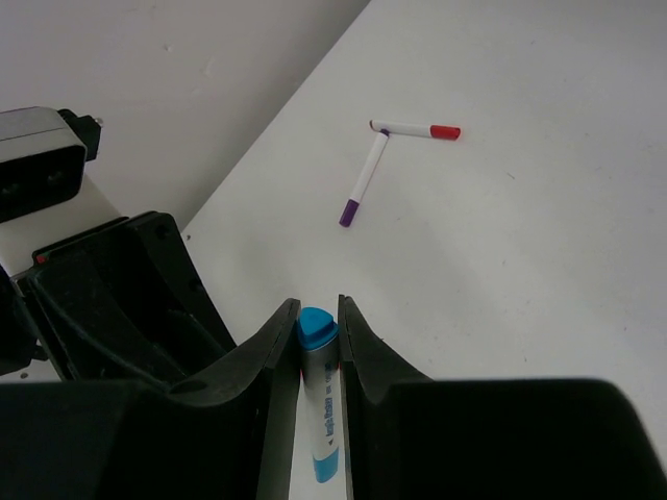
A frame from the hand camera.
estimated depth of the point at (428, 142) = 43.5 cm
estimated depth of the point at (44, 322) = 18.7 cm
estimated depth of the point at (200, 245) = 66.2 cm
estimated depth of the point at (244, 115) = 69.1 cm
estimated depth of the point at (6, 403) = 3.3 cm
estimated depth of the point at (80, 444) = 3.1 cm
